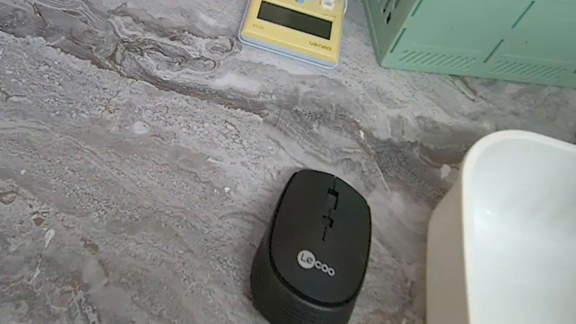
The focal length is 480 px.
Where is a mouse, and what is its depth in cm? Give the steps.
Position in the image: (308, 269)
Endpoints: (263, 237), (365, 275)
Size in the image = √((365 - 263)² + (275 - 237)²) = 109 px
Actual size ≈ 5.6 cm
Depth = focal length · actual size / size in the image = 480 · 5.6 / 109 = 24.7 cm
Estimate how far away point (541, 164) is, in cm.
27.2
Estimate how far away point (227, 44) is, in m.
0.368
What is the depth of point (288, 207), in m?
0.269
